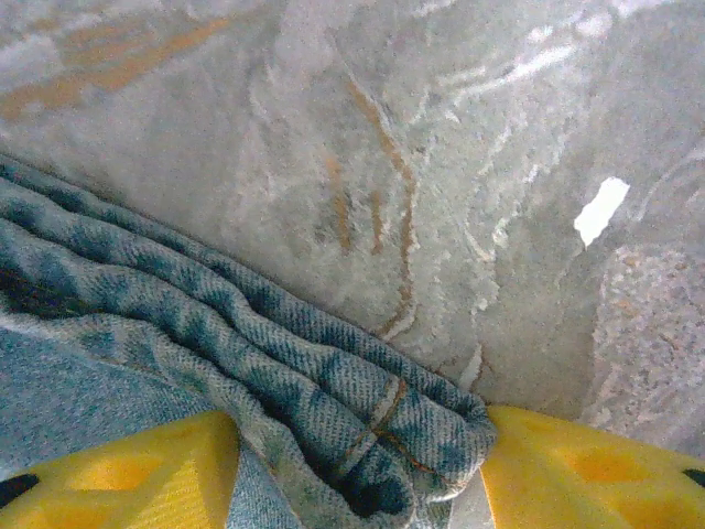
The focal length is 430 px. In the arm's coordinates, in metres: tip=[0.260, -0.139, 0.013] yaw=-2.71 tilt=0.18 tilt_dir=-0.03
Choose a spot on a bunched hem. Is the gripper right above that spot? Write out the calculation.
Bunched hem: pixel (331, 408)
Where the gripper would land: (358, 427)
Offset right in the image ≈ -0.003 m
Offset up in the image ≈ 0.016 m
Image right, in the arm's axes = (cos(yaw), sin(yaw)) = (cos(-2.71), sin(-2.71)) = (-0.908, -0.418)
Image up, in the arm's axes = (-sin(yaw), cos(yaw)) = (0.418, -0.908)
Move = offset right × image right + offset up × image up = -0.003 × (-0.908, -0.418) + 0.016 × (0.418, -0.908) = (0.009, -0.013) m
Goal = tip + move = (0.260, -0.139) + (0.009, -0.013) = (0.269, -0.152) m
Distance to move = √(0.009² + (-0.013)²) = 0.016 m
Lined up (within 0.02 m)? 0.016 < 0.02, so yes
